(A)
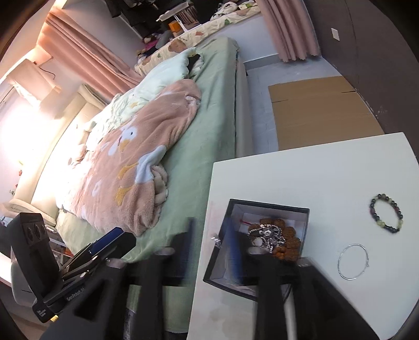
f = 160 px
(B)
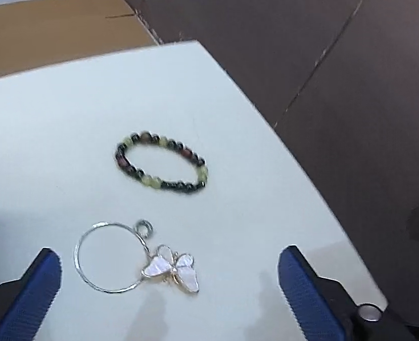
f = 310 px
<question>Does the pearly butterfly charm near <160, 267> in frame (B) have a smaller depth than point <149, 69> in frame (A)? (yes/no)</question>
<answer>yes</answer>
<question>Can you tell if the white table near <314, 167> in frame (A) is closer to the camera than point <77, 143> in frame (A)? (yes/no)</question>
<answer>yes</answer>
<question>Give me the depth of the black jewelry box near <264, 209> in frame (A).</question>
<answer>about 19.8 centimeters</answer>
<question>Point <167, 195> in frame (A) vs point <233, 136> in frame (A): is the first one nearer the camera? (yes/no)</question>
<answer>yes</answer>
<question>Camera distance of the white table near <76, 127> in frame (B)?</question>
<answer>about 24.2 centimeters</answer>
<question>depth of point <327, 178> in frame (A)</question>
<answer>about 20.6 centimeters</answer>
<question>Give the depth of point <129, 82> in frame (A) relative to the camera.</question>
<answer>about 154.4 centimeters</answer>
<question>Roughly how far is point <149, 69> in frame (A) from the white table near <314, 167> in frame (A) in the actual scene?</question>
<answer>about 197.4 centimeters</answer>
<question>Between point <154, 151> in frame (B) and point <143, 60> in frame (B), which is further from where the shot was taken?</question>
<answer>point <143, 60> in frame (B)</answer>
